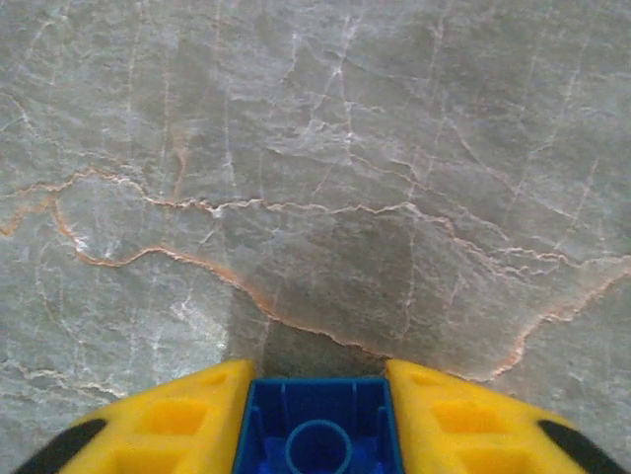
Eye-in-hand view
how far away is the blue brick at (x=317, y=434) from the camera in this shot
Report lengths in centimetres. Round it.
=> roughly 8 cm
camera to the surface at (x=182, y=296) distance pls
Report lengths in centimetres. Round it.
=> roughly 10 cm
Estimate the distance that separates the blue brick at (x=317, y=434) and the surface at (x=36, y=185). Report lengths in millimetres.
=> roughly 100 mm
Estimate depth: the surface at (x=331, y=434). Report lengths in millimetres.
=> roughly 80 mm
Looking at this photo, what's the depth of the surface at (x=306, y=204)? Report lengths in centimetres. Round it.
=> roughly 10 cm
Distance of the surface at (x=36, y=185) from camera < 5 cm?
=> no
